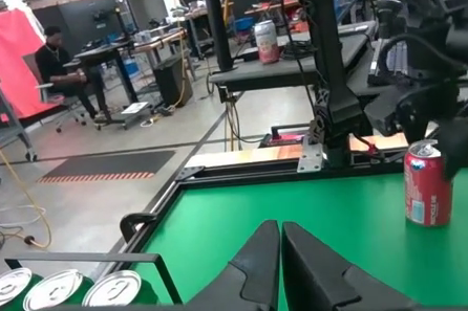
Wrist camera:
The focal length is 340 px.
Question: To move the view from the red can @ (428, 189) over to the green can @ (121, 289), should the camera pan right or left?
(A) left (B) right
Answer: (A)

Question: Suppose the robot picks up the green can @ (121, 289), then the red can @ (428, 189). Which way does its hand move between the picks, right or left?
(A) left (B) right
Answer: (B)

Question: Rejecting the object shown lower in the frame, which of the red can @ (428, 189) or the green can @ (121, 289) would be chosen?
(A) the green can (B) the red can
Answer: (B)

